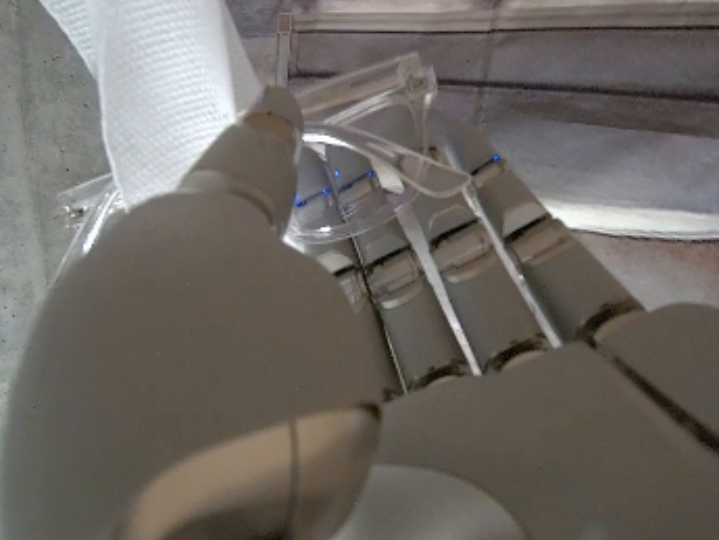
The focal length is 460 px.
A string stretched from point [401, 270] to point [480, 19] would measure 0.43 meters.
In camera coordinates, point [401, 270] has a depth of 0.13 meters.
Going straight from point [478, 5] to point [488, 38] covers 0.03 meters.
